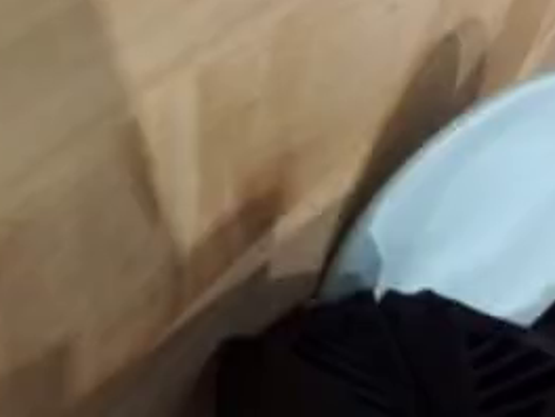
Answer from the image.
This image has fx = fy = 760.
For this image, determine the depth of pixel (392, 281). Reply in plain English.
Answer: The camera is 19.9 cm from pixel (392, 281).
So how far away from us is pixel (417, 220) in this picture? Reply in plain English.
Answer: It's about 19.4 cm away.
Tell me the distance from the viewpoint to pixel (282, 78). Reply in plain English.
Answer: 12.6 cm.
